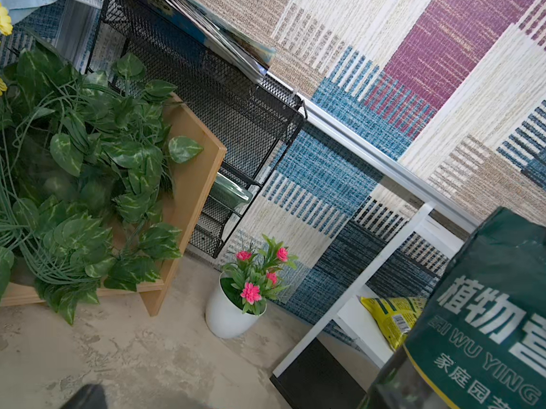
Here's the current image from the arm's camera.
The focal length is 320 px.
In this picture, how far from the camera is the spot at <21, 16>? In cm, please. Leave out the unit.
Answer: 30.5
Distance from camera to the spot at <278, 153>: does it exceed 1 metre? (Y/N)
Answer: N
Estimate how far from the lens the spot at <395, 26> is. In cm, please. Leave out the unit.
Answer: 59.2
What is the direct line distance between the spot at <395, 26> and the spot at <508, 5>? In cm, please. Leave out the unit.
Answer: 17.1
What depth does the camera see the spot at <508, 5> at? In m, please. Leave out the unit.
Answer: 0.577
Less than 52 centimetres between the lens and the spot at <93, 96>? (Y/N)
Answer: Y
